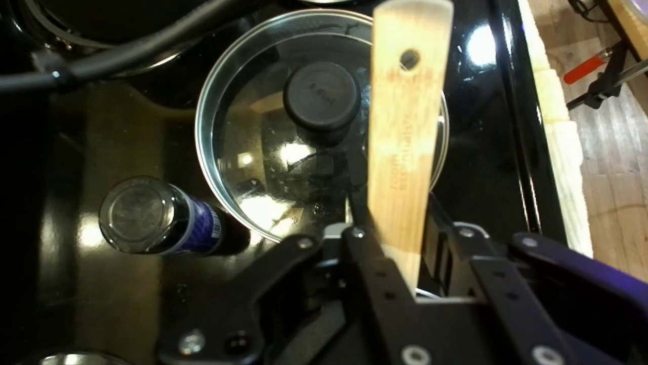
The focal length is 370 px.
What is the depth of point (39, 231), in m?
0.322
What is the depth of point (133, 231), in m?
0.205
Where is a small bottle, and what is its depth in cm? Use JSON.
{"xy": [156, 222], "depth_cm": 20.7}
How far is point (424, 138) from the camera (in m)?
0.138
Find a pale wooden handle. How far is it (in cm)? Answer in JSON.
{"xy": [412, 22], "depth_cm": 12.2}
